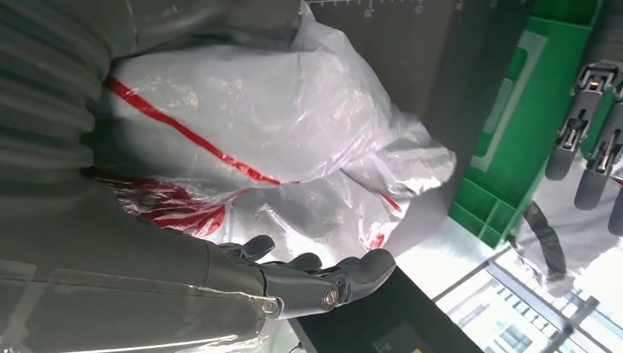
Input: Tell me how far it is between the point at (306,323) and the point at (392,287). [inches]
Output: The actual distance between the point at (306,323) and the point at (392,287) is close to 3.8 inches.
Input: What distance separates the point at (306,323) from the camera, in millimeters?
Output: The depth of the point at (306,323) is 310 millimeters.
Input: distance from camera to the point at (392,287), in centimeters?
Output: From where the picture was taken, the point at (392,287) is about 33.1 centimeters away.
